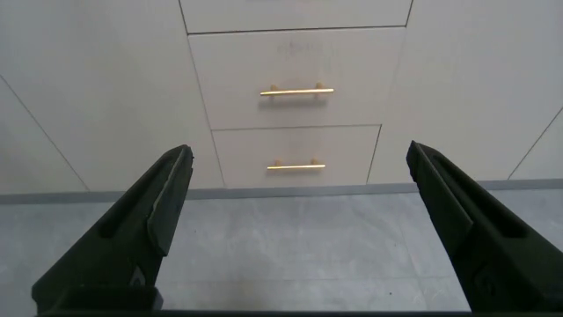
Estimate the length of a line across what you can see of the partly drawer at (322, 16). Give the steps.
Real size ≈ 41.2 cm
Opposite edges: (185, 16), (407, 16)
Apparent size = 407 - 185 = 222 px
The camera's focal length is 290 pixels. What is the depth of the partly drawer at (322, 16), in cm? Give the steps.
Distance from the camera = focal length · real size / apparent size = 290 · 41.2 / 222 = 53.8 cm
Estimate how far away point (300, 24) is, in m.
0.538
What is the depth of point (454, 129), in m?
0.745
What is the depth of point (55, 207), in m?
0.890
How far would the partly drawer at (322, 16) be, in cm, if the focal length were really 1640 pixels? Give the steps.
Distance from the camera = focal length · real size / apparent size = 1640 · 41.2 / 222 = 304.4 cm
